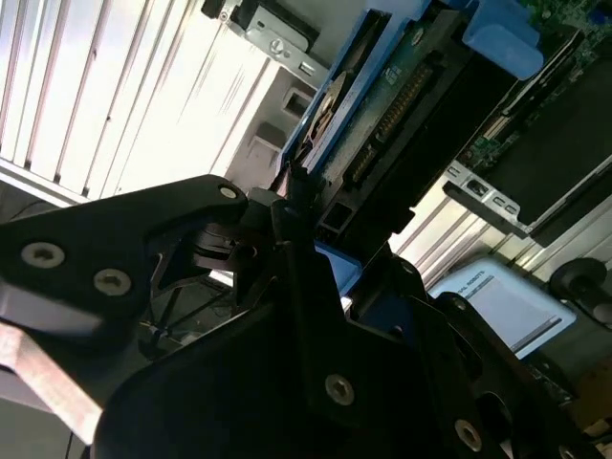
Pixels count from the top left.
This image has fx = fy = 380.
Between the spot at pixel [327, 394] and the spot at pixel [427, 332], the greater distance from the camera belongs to the spot at pixel [427, 332].
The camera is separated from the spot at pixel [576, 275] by 0.579 metres.
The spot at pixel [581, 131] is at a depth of 0.366 metres.
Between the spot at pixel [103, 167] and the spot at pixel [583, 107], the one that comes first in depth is the spot at pixel [583, 107].
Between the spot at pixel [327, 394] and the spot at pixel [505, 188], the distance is 0.433 metres.
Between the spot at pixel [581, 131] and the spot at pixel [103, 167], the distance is 0.568 metres.
